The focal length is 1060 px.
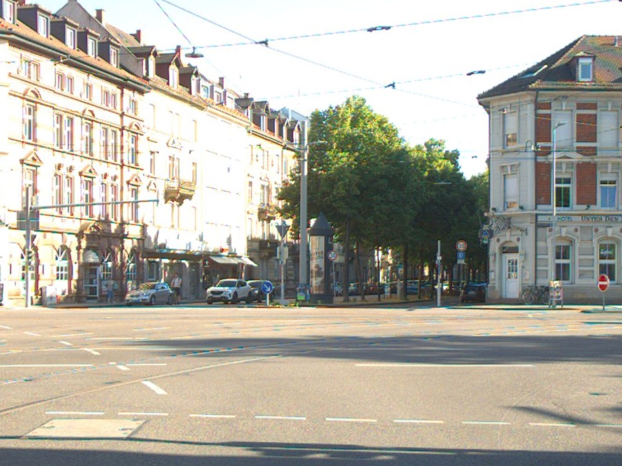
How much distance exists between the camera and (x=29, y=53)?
2427 inches

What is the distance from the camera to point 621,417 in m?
11.3

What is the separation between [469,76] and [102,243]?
50.3 metres

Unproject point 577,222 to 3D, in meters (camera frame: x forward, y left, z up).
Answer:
(57.89, -14.53, 0.53)

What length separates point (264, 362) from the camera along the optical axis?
658 inches

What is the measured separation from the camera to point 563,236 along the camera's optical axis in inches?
2285

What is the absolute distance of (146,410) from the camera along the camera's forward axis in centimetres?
1085

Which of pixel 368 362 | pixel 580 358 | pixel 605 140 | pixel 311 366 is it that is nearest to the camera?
pixel 311 366

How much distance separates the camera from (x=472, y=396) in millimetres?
12847

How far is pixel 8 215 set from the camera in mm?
59172

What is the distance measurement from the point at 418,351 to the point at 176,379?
20.9 ft

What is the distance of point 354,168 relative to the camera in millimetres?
68392

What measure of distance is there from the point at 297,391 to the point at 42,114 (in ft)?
175

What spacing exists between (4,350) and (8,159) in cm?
4202

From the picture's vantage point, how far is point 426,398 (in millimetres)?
12430

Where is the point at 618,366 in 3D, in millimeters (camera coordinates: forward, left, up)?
(16917, -4931, -2046)

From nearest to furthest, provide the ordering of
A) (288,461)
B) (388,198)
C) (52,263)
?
(288,461) → (52,263) → (388,198)

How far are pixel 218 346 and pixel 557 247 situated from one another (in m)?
41.4

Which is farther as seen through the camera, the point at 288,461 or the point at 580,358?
the point at 580,358

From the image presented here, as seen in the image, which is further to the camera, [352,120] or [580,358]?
[352,120]

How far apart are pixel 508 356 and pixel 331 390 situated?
618cm

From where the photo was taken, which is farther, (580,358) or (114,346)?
(114,346)

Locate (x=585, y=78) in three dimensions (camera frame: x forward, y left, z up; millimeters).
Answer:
(63533, -16389, 8775)
